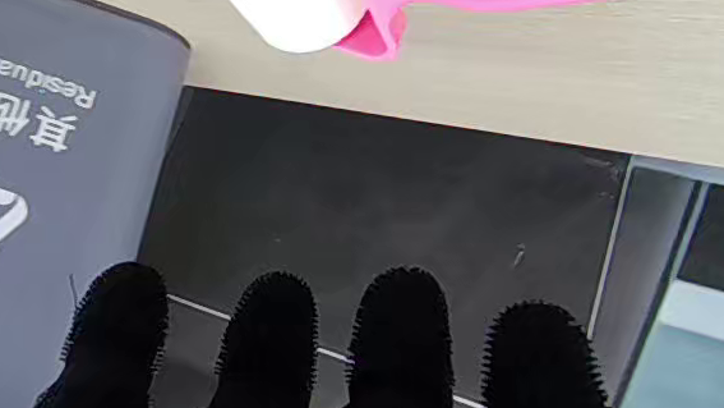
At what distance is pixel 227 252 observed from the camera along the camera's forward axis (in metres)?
0.509

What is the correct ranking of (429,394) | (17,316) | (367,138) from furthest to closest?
(367,138)
(17,316)
(429,394)

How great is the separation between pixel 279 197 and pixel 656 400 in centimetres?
25.5

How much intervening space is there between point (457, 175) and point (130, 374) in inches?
15.87

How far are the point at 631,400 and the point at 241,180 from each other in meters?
0.276

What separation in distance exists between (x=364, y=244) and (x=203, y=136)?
0.148 m

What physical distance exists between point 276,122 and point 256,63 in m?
0.125

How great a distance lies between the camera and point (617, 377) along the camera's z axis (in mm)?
456

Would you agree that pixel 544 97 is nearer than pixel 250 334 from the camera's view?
No

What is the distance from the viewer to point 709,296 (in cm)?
46.5

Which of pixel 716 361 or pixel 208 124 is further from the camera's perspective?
pixel 208 124

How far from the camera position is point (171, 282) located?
510 mm

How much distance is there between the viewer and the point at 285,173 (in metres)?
0.516

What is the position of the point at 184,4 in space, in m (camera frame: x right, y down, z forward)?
(-0.088, -0.100, 0.339)

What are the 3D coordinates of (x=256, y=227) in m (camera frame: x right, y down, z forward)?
(-0.078, 0.017, 0.510)

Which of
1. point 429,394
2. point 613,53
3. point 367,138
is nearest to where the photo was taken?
point 429,394

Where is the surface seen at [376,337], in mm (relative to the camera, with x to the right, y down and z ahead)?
(2, 24, 135)

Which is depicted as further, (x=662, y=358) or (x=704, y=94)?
(x=662, y=358)

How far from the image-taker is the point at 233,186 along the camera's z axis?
519 mm

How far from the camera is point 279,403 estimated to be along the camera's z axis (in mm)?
127

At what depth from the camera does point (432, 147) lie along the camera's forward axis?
0.510 metres

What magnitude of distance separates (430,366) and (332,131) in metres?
0.396

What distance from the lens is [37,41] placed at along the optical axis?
34.8cm
